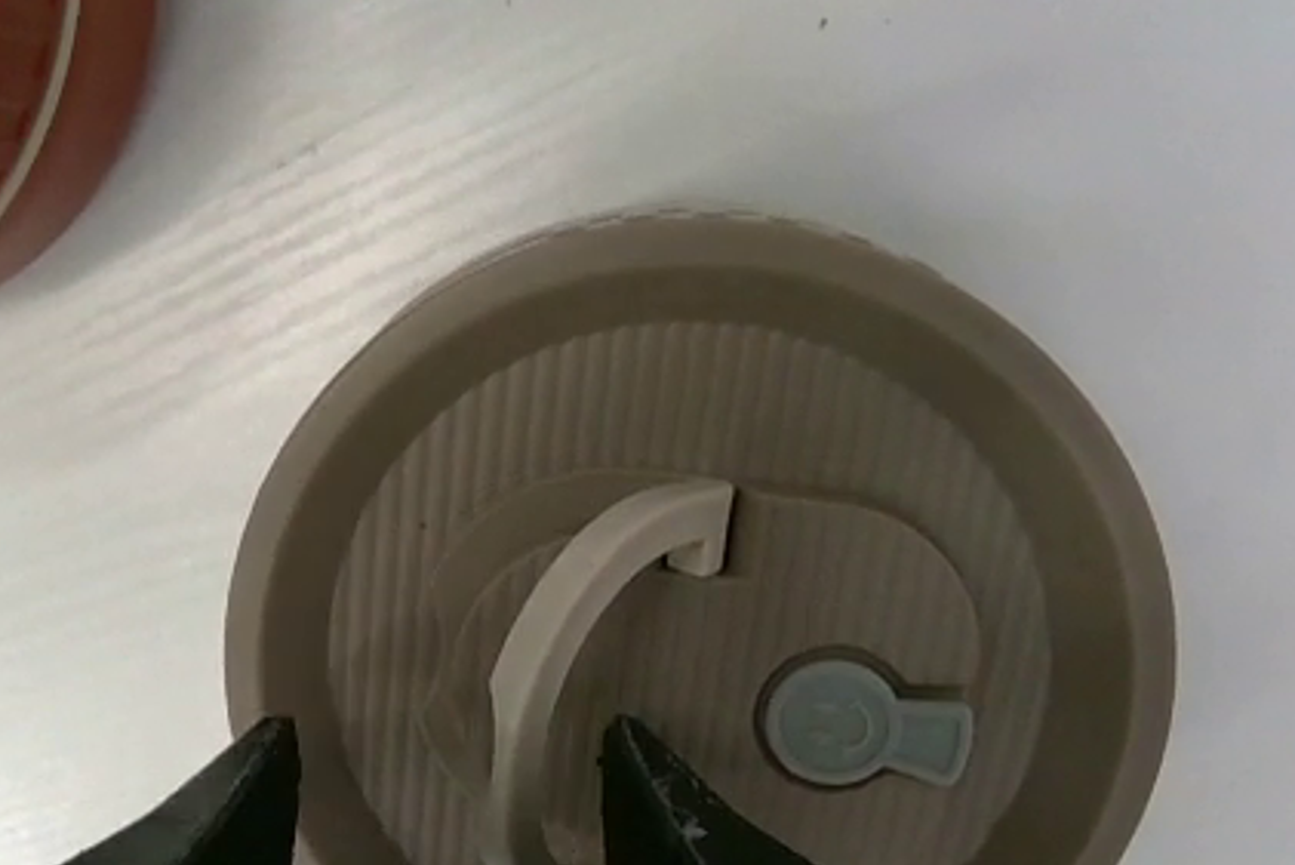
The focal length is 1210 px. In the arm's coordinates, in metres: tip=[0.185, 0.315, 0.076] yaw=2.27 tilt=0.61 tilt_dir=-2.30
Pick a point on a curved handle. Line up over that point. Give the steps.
Curved handle: at (675, 524)
Where the gripper would land: (446, 719)
Gap right in the picture ≈ 0.027 m
Gap up in the picture ≈ 0.027 m
Picture right, in the arm's axes = (cos(yaw), sin(yaw)) = (cos(2.27), sin(2.27)) = (-0.644, 0.765)
Picture up, in the arm's axes = (-sin(yaw), cos(yaw)) = (-0.765, -0.644)
Move = gap right × picture right + gap up × picture up = 0.027 × (-0.644, 0.765) + 0.027 × (-0.765, -0.644) = (-0.038, 0.003) m
Target = tip + move = (0.185, 0.315) + (-0.038, 0.003) = (0.147, 0.318) m
Length of the move = √((-0.038)² + 0.003²) = 0.038 m
Lined up to begin with (within 0.02 m)? 0.038 ≥ 0.02, so no
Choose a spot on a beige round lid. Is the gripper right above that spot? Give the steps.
Beige round lid: at (730, 481)
Where the gripper would land: (446, 719)
Gap right in the picture ≈ 0.034 m
Gap up in the picture ≈ 0.031 m
Picture right, in the arm's axes = (cos(yaw), sin(yaw)) = (cos(2.27), sin(2.27)) = (-0.644, 0.765)
Picture up, in the arm's axes = (-sin(yaw), cos(yaw)) = (-0.765, -0.644)
Move = gap right × picture right + gap up × picture up = 0.034 × (-0.644, 0.765) + 0.031 × (-0.765, -0.644) = (-0.046, 0.006) m
Target = tip + move = (0.185, 0.315) + (-0.046, 0.006) = (0.139, 0.321) m
Length of the move = √((-0.046)² + 0.006²) = 0.046 m
Lined up (within 0.02 m)? 0.046 ≥ 0.02, so no
